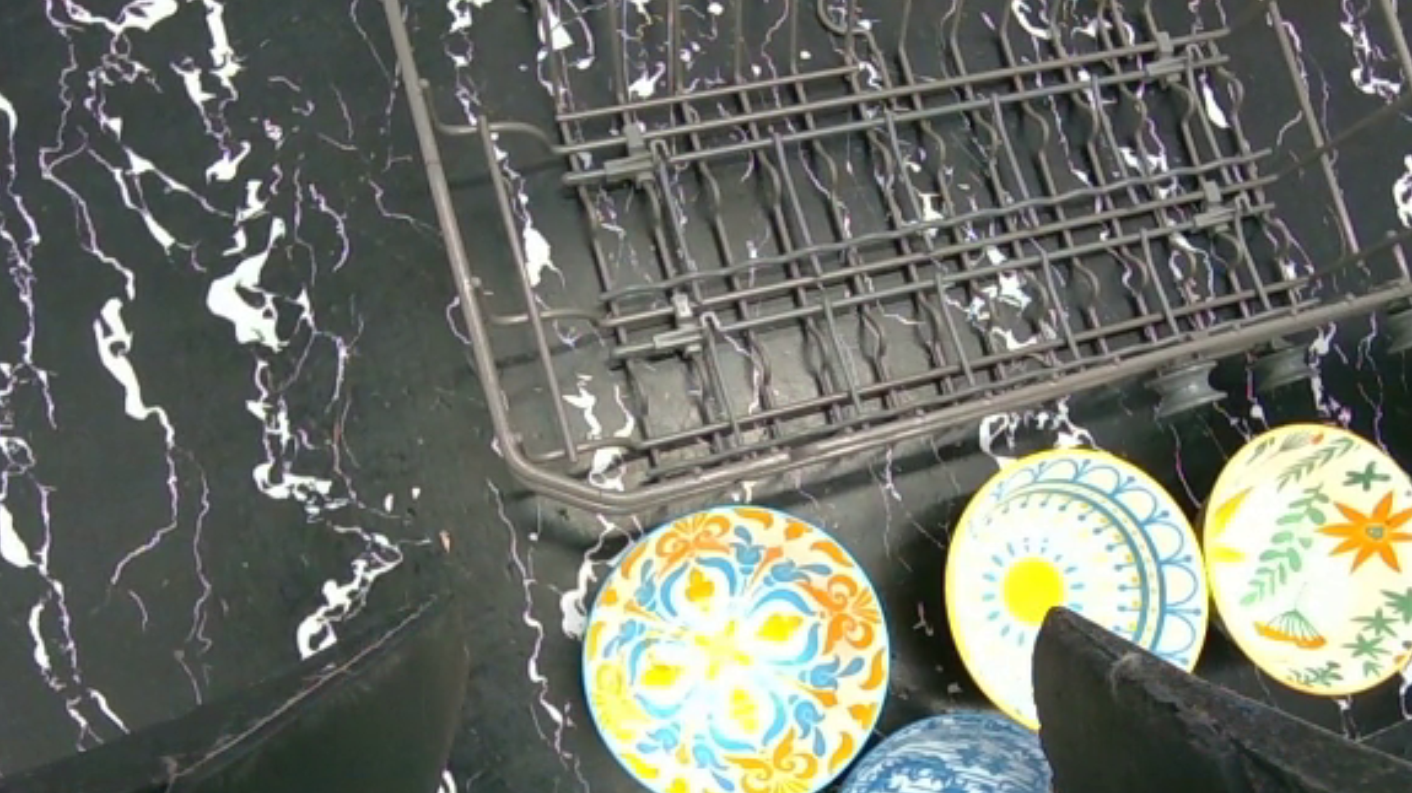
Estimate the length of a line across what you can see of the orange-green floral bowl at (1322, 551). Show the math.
Physical size ≈ 12.2 cm
Opposite edges: (1301, 425), (1342, 692)
Size in the image = sqrt((1342 - 1301)^2 + (692 - 425)^2) = 270 px
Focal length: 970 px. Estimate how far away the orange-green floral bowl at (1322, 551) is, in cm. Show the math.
Depth = focal length * physical size / size in the image = 970 * 12.2 / 270 = 43.8 cm
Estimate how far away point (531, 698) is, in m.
0.41
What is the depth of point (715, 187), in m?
0.44
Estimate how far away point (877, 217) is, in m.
0.47
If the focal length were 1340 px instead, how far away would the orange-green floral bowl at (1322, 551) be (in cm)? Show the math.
Depth = focal length * physical size / size in the image = 1340 * 12.2 / 270 = 60.5 cm
